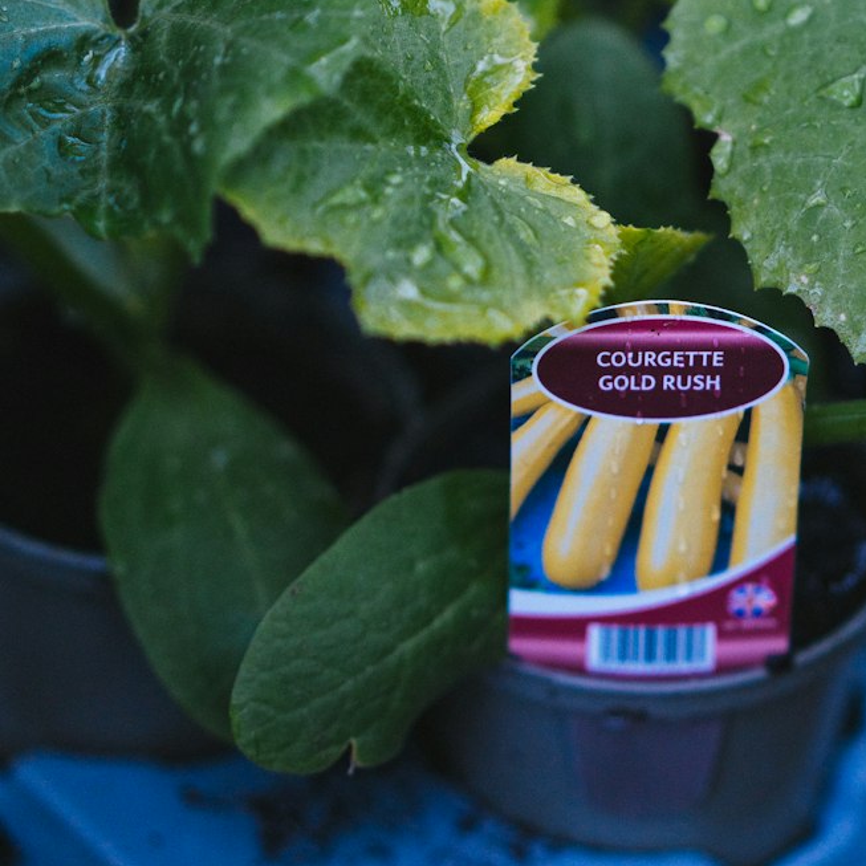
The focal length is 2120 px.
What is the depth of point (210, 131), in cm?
35.8
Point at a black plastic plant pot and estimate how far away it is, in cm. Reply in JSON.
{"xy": [706, 724], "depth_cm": 43.1}
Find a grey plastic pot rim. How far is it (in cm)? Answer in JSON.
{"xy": [734, 682], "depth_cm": 41.8}
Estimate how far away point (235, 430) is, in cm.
46.3
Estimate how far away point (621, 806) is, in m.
0.46
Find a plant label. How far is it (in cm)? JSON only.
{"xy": [655, 491], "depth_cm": 39.9}
